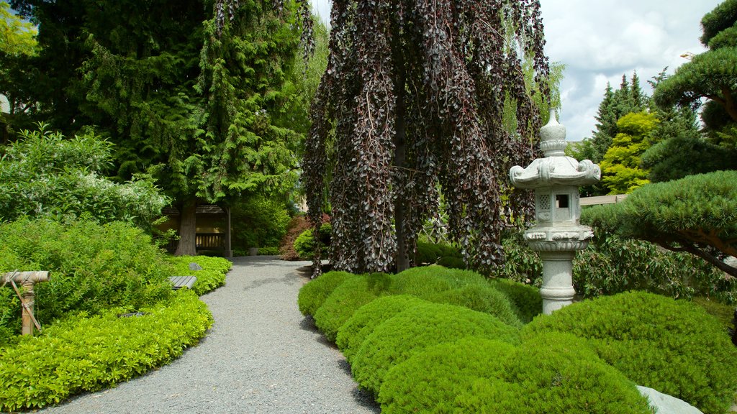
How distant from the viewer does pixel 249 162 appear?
10.1 m

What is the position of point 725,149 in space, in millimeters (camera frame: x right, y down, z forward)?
(4601, -746, 5266)

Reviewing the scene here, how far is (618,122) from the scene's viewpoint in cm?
1925

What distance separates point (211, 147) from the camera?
10.0m

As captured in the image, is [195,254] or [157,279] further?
[195,254]

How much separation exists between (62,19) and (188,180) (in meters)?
5.05

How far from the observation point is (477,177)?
399cm

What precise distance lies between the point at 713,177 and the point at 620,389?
7.80 feet

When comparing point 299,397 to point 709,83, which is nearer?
point 299,397

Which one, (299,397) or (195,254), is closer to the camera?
(299,397)

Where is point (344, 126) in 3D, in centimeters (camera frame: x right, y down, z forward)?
(-30, -99, 502)

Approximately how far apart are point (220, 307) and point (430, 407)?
15.4ft

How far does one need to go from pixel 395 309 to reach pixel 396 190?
1895mm

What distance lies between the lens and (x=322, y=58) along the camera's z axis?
36.0 ft

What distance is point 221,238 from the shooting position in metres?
17.7

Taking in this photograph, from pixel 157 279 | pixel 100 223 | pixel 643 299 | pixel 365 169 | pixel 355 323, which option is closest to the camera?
pixel 643 299

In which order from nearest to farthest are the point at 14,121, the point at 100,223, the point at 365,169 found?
the point at 365,169 < the point at 100,223 < the point at 14,121

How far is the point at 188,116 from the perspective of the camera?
9867 millimetres

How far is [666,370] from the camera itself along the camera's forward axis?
2172mm

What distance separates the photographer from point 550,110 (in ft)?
12.9

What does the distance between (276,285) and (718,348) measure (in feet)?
21.7

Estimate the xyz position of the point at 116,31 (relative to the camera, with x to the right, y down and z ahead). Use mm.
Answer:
(-5675, -3970, 9227)

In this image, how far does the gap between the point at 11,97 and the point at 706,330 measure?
14008 millimetres
